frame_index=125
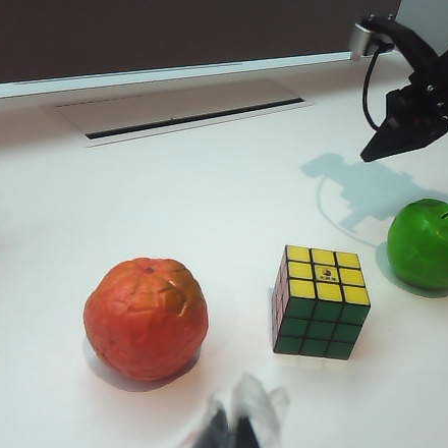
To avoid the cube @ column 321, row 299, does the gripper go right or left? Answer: Left.
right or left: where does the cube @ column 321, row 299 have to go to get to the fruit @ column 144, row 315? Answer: Left.
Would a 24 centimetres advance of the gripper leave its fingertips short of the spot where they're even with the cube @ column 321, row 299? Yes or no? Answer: No.
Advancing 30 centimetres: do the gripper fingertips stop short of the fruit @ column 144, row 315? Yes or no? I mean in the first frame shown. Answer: No.
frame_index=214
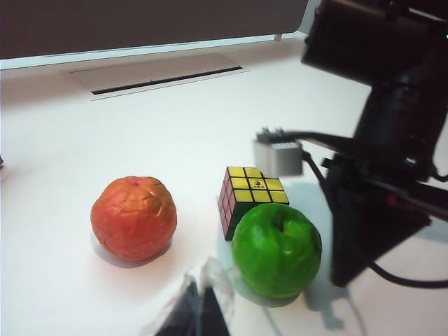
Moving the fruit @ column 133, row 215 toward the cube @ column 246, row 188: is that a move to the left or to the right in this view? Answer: Right.
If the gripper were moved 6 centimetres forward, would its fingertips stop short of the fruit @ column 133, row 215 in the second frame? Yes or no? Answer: Yes.
